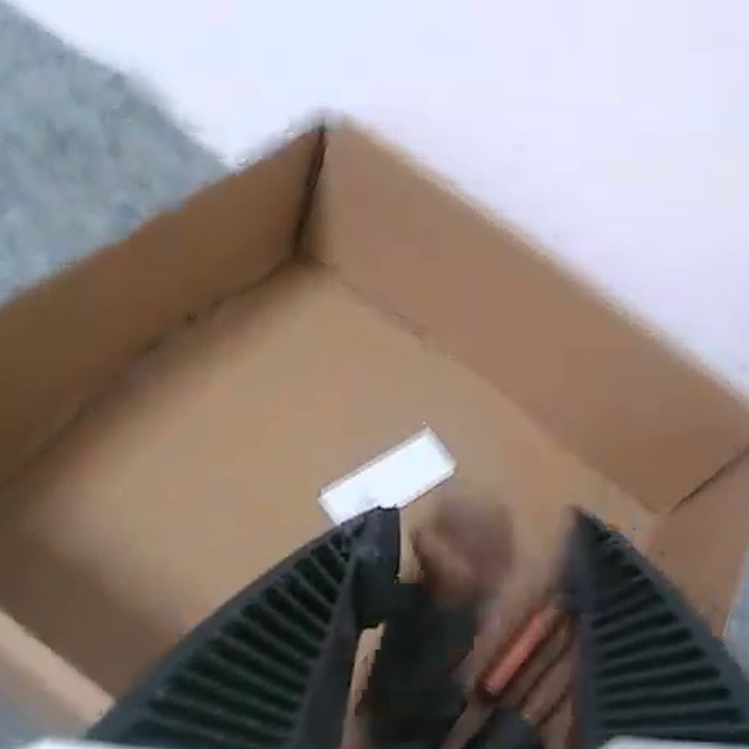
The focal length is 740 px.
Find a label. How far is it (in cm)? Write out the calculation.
Position in the image: (393, 479)
Edges: (374, 460), (401, 505)
Size in pixels = √((401 − 374)² + (505 − 460)²) = 52 px
Physical size ≈ 1.9 cm
Depth = focal length × physical size / size in pixels = 740 × 1.9 / 52 = 27.0 cm
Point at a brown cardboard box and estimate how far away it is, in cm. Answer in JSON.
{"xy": [133, 438], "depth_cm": 23.4}
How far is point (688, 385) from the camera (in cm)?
25.3
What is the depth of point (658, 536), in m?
0.28
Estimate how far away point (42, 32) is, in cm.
31.7
